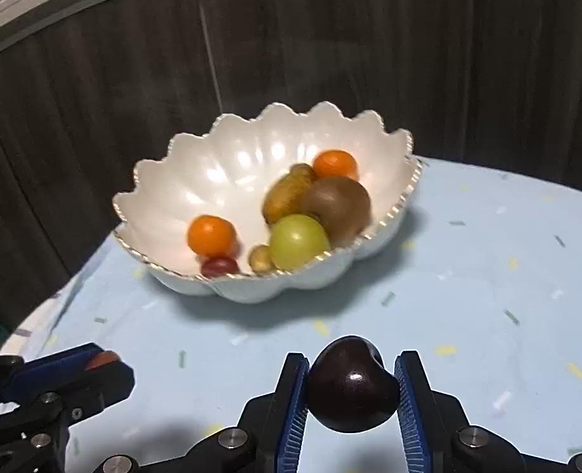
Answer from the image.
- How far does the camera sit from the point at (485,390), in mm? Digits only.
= 215
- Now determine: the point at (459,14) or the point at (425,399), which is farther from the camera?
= point at (459,14)
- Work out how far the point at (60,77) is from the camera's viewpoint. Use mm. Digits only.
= 499
